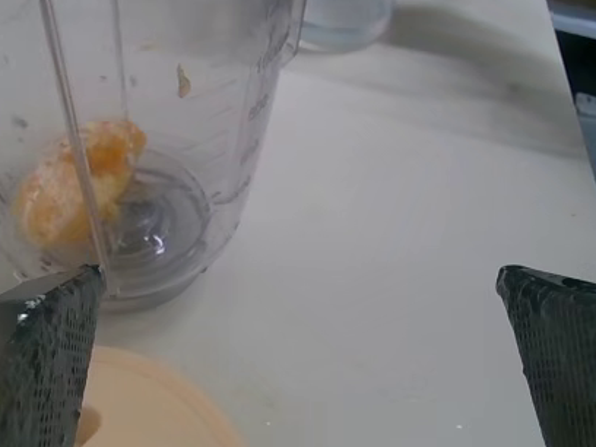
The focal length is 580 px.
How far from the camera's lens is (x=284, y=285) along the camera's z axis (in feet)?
0.826

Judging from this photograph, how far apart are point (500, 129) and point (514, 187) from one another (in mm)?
52

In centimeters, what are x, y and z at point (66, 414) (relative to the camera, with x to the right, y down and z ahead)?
(-3.3, 2.7, 7.7)

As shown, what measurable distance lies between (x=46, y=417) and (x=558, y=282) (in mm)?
76

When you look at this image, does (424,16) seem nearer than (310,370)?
No

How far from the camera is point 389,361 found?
0.233m

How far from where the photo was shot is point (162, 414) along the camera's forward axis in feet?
0.599

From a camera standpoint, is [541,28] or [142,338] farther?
[541,28]

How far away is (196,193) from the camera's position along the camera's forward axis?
19.5cm

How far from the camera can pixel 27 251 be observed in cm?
18.7

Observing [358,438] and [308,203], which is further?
[308,203]

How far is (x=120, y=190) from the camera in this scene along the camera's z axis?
171 mm

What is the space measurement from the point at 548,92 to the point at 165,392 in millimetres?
329

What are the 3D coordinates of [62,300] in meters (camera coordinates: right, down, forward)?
(-0.033, 0.011, 0.076)

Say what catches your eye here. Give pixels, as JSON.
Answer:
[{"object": "orange segment", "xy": [75, 186]}]

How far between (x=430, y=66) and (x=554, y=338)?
13.29 inches

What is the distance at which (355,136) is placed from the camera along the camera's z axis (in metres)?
0.332

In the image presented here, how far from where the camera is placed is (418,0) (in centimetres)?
45.9
